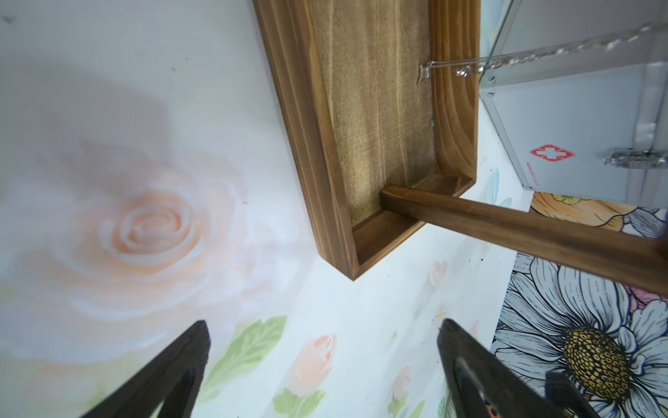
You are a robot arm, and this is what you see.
Input: Looking at this photo, is pixel (358, 99) farther from the camera than pixel (113, 276)? Answer yes or no.
Output: yes
Input: distance camera pixel (117, 126)
Output: roughly 9.5 centimeters
Input: Work out how much farther pixel (443, 154) lies from the camera than pixel (88, 291) does.
Output: roughly 11.2 centimeters
Input: Find the depth of pixel (326, 223).
Output: roughly 14.0 centimeters
